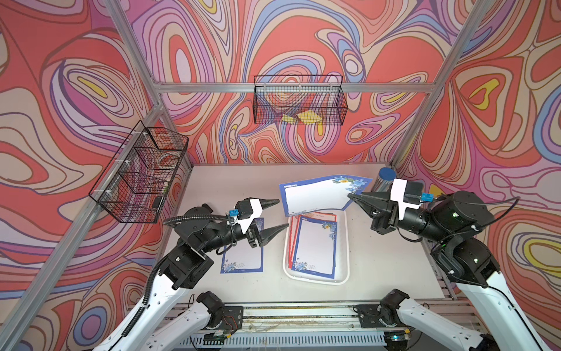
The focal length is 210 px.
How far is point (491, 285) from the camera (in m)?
0.380
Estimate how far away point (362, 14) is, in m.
0.753
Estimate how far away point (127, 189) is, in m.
0.723
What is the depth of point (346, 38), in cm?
80.4
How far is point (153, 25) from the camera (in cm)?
75.5
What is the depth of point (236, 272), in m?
0.850
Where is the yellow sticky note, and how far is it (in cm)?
(308, 117), 92.6 cm
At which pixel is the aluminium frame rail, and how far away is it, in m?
(159, 87), 0.890 m
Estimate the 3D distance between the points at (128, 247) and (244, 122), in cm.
71.5
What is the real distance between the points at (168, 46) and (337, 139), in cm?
85.2
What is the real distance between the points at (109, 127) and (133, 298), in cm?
61.4
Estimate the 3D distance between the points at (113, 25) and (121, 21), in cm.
3.0
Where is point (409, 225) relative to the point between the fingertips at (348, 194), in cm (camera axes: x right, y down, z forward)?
10.9, 6.0, -4.5
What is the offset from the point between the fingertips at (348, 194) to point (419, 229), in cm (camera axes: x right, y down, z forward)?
13.5, 7.0, -3.5
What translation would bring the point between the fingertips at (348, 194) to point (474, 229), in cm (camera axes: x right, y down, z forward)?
17.1, 5.2, -12.1
